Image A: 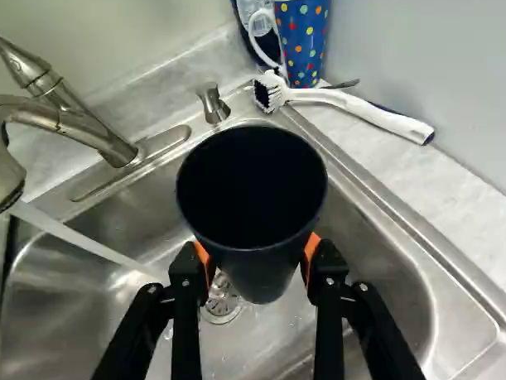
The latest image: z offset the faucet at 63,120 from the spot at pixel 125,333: 14.9 cm.
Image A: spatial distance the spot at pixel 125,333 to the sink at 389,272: 26.6 cm.
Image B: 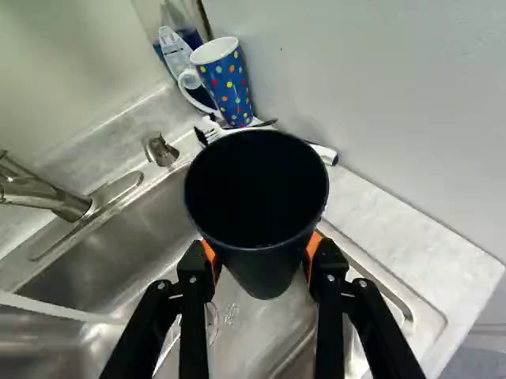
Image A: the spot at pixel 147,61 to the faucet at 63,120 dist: 21.0 cm.
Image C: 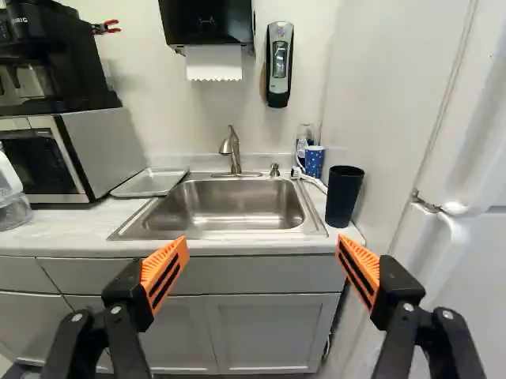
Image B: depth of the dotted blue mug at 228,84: 32.9 cm.
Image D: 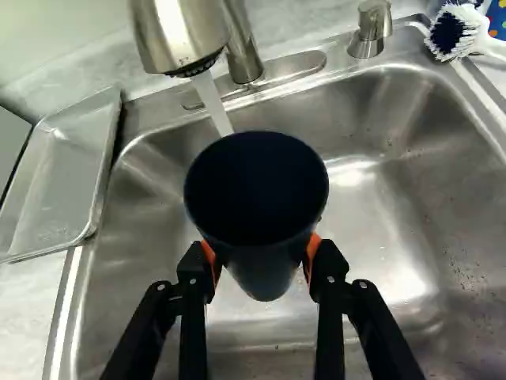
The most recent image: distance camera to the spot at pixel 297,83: 30.0 cm.
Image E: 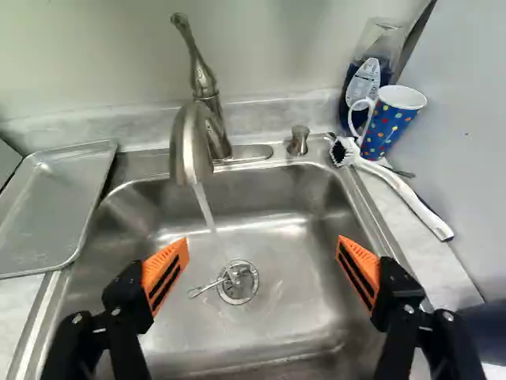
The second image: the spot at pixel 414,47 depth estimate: 14.8 cm.
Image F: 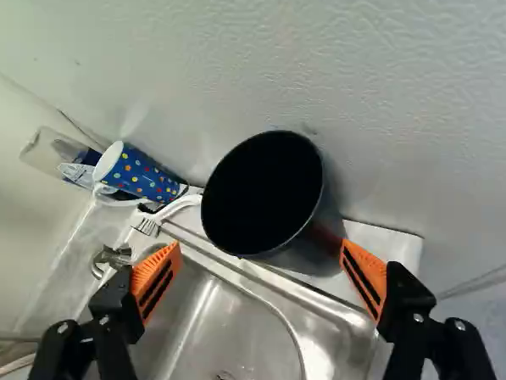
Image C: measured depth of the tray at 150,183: 84.4 cm.
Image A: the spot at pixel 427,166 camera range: 25.0 cm.
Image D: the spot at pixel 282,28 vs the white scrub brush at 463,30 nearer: The white scrub brush at 463,30.
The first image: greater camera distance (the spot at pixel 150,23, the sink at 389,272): The spot at pixel 150,23.
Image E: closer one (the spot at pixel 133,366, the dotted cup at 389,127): The spot at pixel 133,366.
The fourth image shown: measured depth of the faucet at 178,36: 8.2 cm.
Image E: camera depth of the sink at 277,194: 51.9 cm.
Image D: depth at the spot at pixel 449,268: 28.8 cm.
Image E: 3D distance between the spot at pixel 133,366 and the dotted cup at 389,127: 47.7 cm.
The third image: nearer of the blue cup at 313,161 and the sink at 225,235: The sink.
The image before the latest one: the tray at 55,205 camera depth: 38.4 cm.
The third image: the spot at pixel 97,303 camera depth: 59.8 cm.
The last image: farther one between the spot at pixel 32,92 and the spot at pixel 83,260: The spot at pixel 83,260.
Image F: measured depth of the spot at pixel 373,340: 17.8 cm.
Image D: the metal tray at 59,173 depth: 32.3 cm.
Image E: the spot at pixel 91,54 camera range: 35.1 cm.
